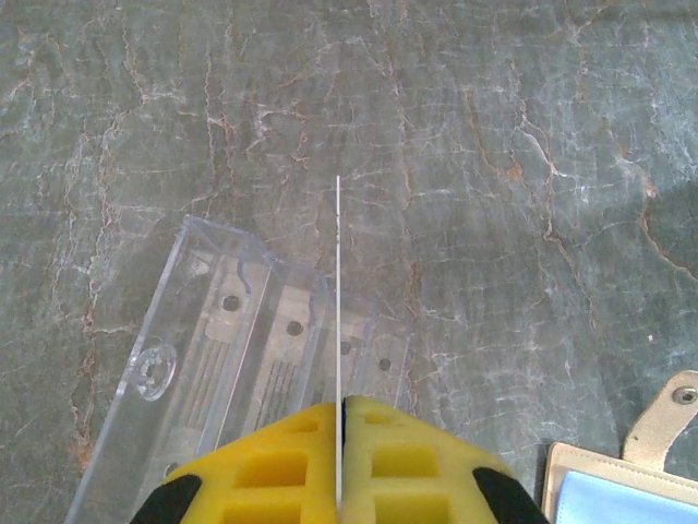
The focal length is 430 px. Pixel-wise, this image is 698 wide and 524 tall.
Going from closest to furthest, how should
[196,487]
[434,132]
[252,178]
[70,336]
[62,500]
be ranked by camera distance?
[196,487] < [62,500] < [70,336] < [252,178] < [434,132]

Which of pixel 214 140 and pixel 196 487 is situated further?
pixel 214 140

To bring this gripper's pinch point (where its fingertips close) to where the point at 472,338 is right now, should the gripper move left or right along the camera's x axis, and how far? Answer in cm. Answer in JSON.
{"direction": "right", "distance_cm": 7.1}

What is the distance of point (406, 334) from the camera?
235mm

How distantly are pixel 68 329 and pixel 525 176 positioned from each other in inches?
11.00

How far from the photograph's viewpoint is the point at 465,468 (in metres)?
0.063

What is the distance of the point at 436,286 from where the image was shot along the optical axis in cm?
24.6

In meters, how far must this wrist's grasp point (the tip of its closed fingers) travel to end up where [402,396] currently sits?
0.139

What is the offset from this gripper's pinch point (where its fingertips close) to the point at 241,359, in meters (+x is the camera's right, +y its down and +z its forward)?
(-0.054, 0.015, 0.129)

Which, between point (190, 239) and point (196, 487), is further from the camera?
point (190, 239)

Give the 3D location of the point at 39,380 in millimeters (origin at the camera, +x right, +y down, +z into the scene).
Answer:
(-151, 58, 211)

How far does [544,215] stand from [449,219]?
6.2 cm

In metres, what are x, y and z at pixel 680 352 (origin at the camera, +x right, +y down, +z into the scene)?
(0.196, 0.052, 0.247)

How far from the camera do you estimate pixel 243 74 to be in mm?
278

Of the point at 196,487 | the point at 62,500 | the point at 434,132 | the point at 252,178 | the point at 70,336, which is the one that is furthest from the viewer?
the point at 434,132

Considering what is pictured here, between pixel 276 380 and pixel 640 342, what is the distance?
20.9cm

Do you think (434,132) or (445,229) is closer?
(445,229)

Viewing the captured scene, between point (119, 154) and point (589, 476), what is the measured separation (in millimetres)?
314

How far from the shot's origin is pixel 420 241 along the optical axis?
9.97 inches

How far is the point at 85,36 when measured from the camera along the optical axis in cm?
27.7

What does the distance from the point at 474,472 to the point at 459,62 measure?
0.298 m

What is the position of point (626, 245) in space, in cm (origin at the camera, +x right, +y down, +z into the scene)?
(17.7, -1.1, 26.6)

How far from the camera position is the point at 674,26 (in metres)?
0.328

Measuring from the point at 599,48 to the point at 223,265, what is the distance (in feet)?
1.023

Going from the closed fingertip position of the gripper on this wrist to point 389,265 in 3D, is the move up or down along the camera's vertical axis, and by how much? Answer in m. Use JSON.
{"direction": "up", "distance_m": 0.033}

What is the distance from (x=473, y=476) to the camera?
0.199ft

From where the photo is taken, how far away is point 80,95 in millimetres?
263
